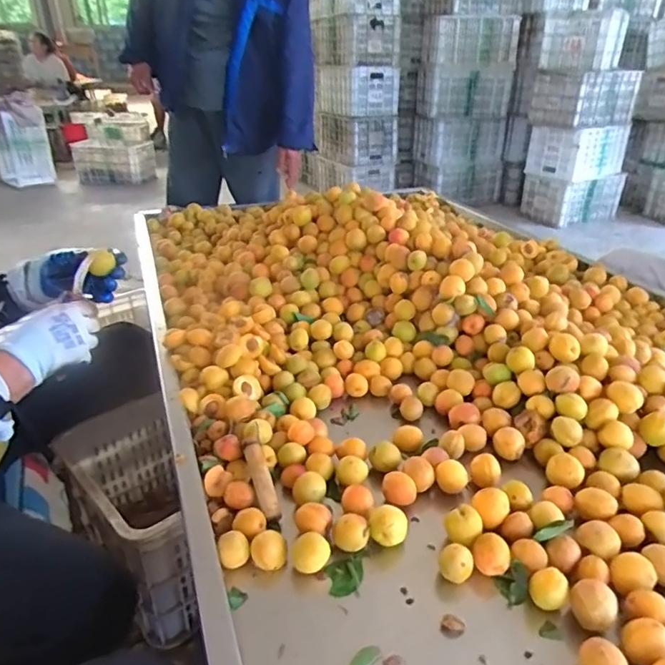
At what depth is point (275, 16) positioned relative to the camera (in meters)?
1.56

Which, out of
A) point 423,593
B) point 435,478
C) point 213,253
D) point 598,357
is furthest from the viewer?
point 213,253

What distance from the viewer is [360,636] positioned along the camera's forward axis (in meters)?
0.52

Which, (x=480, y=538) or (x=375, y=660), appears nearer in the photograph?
(x=375, y=660)

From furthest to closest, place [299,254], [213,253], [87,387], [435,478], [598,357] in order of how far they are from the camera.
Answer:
[213,253] > [299,254] > [87,387] > [598,357] > [435,478]

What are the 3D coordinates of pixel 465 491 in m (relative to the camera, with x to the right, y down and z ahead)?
(0.175, 0.210, 0.693)

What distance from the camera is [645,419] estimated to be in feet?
2.43

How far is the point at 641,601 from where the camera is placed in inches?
20.40

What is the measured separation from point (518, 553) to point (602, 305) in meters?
0.70

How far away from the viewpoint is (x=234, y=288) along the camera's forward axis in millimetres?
1138

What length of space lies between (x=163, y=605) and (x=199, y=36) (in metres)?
1.65

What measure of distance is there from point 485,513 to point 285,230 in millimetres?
852

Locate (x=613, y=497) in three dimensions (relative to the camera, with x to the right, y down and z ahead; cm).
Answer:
(34.3, 20.2, 64.1)

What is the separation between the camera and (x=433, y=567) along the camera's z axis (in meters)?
0.59

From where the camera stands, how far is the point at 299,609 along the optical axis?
1.795 feet

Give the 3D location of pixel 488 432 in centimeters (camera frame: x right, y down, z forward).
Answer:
(22.8, 14.7, 77.1)

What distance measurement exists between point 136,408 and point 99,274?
13.84 inches

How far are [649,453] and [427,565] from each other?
0.39 m

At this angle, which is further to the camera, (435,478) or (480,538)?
(435,478)

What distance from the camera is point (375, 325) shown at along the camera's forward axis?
3.377 feet

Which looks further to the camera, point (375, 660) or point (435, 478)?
point (435, 478)

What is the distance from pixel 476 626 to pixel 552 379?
0.38 metres

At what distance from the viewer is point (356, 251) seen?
1171mm
